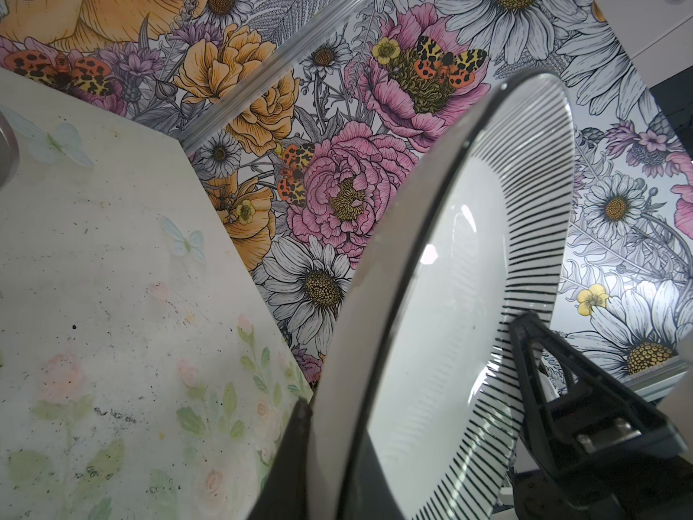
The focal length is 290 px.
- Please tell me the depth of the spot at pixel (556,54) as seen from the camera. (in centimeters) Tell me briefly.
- Depth: 64.7 cm.
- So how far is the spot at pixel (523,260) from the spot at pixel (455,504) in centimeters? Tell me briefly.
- Estimated: 13.7 cm.
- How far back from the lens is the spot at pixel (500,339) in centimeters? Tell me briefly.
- Close to 19.9 cm.
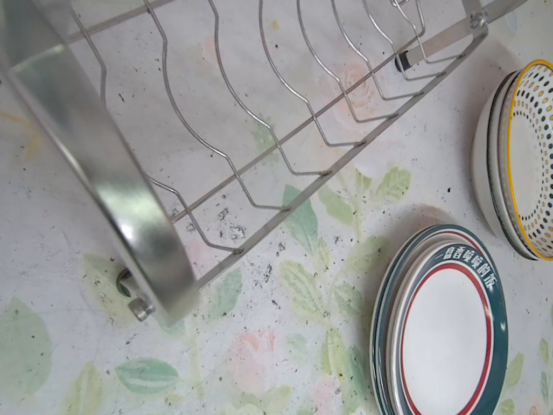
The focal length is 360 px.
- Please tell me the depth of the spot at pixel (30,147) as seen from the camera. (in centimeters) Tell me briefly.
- Depth: 19.3 cm.
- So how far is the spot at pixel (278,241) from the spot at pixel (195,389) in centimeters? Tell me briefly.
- Estimated: 10.9 cm.
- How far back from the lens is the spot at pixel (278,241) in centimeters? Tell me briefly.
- Close to 26.8 cm.
